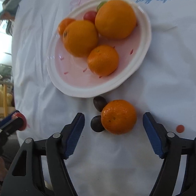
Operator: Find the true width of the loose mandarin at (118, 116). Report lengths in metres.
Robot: My estimate is 0.042 metres.
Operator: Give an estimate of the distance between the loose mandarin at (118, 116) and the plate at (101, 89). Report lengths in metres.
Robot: Estimated: 0.042 metres.
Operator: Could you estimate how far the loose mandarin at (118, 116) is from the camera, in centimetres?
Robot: Its depth is about 11.3 centimetres.
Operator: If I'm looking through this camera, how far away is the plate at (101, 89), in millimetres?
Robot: Depth: 134 millimetres.
